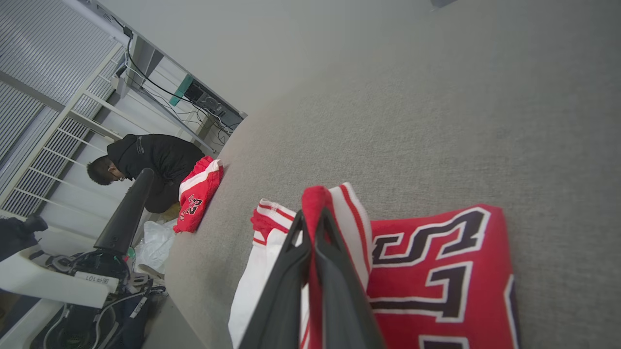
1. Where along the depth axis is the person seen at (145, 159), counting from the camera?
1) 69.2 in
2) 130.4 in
1) 69.2 in
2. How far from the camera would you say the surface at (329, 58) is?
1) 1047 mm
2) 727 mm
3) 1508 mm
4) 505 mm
2) 727 mm
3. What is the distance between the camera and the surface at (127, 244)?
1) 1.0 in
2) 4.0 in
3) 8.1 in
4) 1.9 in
3) 8.1 in
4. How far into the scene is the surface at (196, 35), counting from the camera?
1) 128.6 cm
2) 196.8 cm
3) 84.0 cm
3) 84.0 cm
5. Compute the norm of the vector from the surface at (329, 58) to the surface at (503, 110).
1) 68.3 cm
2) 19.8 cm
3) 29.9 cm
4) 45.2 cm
1) 68.3 cm
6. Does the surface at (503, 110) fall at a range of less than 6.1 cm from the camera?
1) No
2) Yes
1) No
